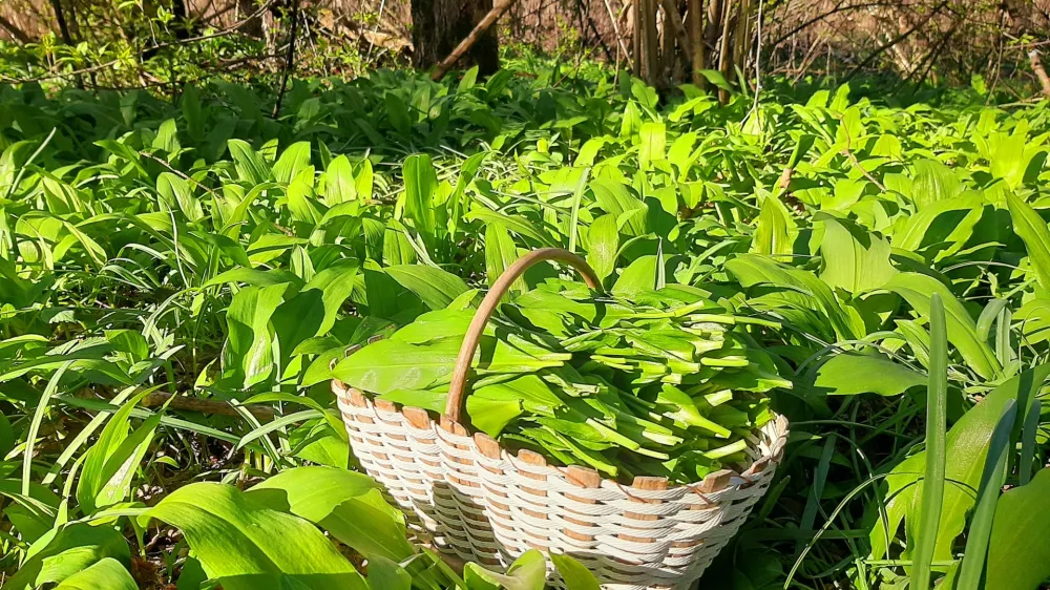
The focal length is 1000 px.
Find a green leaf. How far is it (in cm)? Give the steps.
Position in the image: (253, 543)
Endpoints: (159, 503), (366, 587)
Size in pixels = sqrt((366 - 159)^2 + (587 - 503)^2) = 223 px
Actual size: about 12.4 cm
Depth = focal length * actual size / size in pixels = 1000 * 12.4 / 223 = 55.6 cm
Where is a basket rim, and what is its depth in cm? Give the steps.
Position in the image: (646, 482)
Endpoints: (340, 413), (772, 469)
Size in pixels = sqrt((772 - 340)^2 + (469 - 413)^2) = 436 px
Actual size: about 25.9 cm
Depth = focal length * actual size / size in pixels = 1000 * 25.9 / 436 = 59.4 cm
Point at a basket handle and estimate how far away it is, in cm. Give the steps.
Position in the image: (491, 304)
Endpoints: (445, 414), (559, 248)
Size in pixels = sqrt((559 - 445)^2 + (414 - 248)^2) = 201 px
Actual size: about 12.4 cm
Depth = focal length * actual size / size in pixels = 1000 * 12.4 / 201 = 61.7 cm
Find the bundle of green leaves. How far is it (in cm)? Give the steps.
Position in the image: (592, 377)
Endpoints: (347, 358), (788, 386)
Size in pixels = sqrt((788 - 347)^2 + (386 - 358)^2) = 442 px
Actual size: about 28.8 cm
Depth = focal length * actual size / size in pixels = 1000 * 28.8 / 442 = 65.2 cm
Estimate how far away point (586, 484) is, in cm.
56.9
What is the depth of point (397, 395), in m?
0.644
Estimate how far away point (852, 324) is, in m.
0.854
